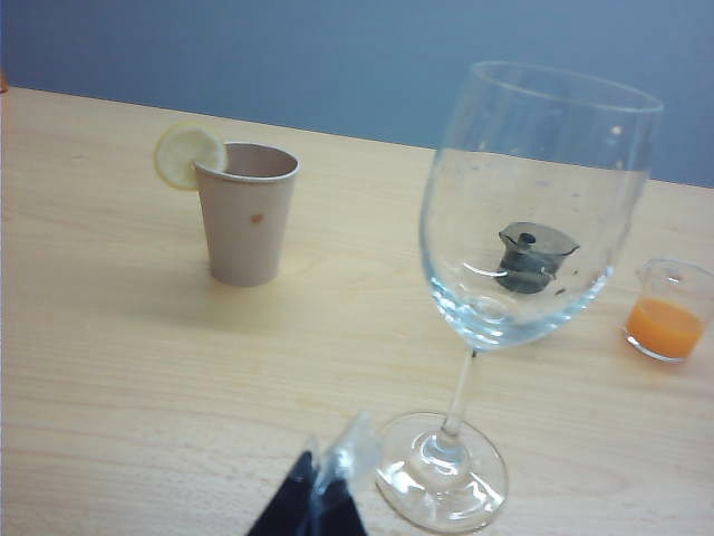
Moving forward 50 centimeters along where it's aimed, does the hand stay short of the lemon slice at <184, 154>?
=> No
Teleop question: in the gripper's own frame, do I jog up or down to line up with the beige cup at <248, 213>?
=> Down
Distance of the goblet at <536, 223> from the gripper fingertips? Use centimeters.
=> 11.2 centimeters
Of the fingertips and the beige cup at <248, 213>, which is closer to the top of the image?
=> The beige cup at <248, 213>
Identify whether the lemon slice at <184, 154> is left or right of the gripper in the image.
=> Left
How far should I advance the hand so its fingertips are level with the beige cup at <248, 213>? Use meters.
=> 0.261 meters
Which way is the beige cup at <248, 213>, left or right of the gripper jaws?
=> Left
